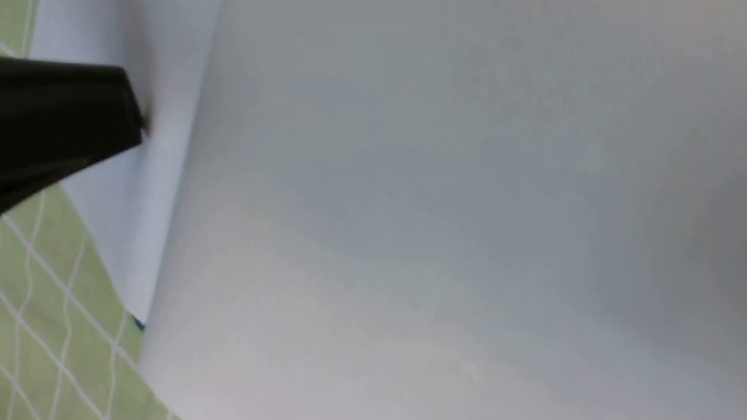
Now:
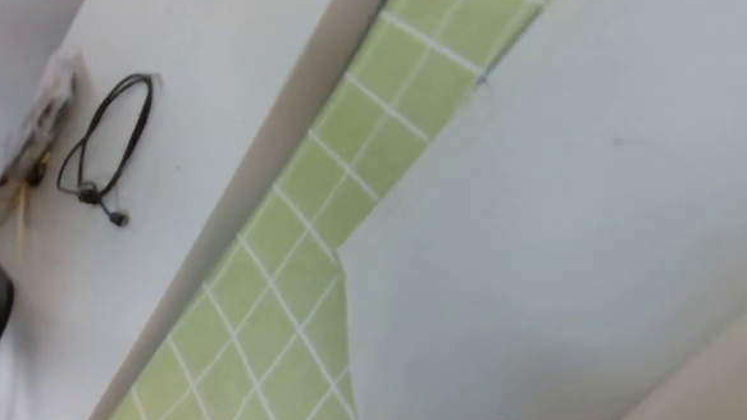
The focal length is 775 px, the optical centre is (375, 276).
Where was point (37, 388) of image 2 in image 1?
out of view
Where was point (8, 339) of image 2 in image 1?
out of view
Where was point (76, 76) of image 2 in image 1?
out of view
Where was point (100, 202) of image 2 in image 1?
out of view
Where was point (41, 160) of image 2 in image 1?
out of view
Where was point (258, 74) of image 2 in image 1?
out of view
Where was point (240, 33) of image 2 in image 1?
out of view
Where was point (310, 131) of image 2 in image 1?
out of view
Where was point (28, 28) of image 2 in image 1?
out of view
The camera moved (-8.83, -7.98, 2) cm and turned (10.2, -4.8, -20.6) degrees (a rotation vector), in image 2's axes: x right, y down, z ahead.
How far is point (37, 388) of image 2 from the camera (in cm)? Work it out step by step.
In image 1: out of view, so can't triangulate
Estimated depth ≈ 65.6 cm
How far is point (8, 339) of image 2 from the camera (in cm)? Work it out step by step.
In image 1: out of view, so can't triangulate
Estimated depth ≈ 75.4 cm
